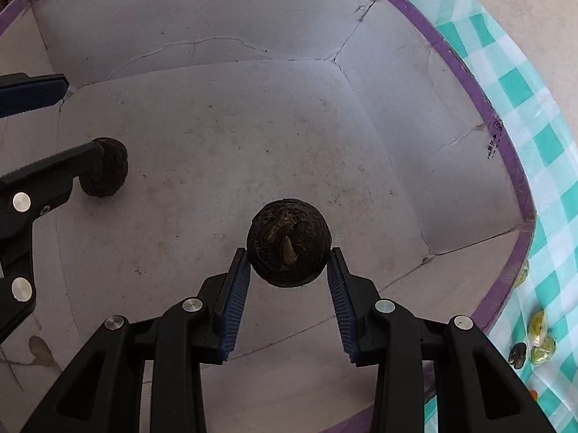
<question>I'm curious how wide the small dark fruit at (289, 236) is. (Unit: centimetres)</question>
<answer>About 3.7 centimetres</answer>
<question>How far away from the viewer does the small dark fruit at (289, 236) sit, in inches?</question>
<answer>About 4.3 inches</answer>
